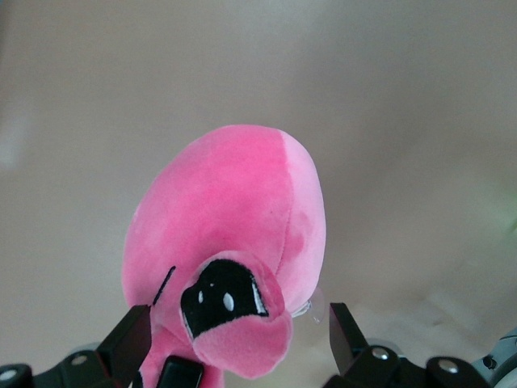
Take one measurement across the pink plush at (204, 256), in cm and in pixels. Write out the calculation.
Physical size: about 12.5 cm
Edge pixels: (124, 256), (322, 256)
Size in the image = 322 - 124 = 198 px
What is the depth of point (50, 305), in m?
0.74
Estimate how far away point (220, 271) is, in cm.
14.7
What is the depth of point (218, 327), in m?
0.14
